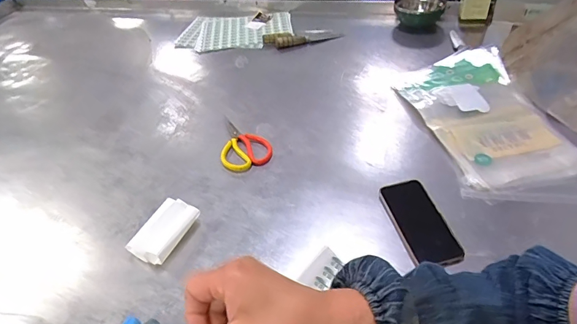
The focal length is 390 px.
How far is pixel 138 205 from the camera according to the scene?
725 millimetres

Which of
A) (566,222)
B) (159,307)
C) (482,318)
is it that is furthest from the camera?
(566,222)

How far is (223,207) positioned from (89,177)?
1.026 ft

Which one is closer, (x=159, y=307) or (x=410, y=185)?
(x=159, y=307)

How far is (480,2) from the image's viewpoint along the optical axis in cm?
118.7

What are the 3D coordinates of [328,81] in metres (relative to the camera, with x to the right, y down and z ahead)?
(0.104, -0.207, 0.999)

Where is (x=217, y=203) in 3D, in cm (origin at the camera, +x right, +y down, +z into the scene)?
(-12.8, 7.5, 70.4)

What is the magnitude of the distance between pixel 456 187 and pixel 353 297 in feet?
1.46

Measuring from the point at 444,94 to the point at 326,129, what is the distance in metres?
0.29

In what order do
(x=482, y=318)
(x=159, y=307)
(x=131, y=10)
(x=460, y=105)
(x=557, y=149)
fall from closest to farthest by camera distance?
1. (x=482, y=318)
2. (x=159, y=307)
3. (x=557, y=149)
4. (x=460, y=105)
5. (x=131, y=10)

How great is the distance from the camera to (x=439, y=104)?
854mm

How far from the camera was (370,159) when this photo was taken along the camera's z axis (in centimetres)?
76.4

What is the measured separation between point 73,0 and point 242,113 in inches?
44.44

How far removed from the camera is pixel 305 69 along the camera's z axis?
104.8 cm

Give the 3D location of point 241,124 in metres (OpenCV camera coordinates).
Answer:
(-0.108, -0.087, 0.895)

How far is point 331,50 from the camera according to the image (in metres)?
1.14

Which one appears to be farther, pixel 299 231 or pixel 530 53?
pixel 530 53

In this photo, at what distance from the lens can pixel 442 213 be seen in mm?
651

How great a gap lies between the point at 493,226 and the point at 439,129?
0.24m

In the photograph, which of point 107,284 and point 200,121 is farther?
point 200,121

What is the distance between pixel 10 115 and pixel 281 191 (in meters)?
0.82

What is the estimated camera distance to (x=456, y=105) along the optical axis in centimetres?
84.4

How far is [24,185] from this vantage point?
79.8 cm
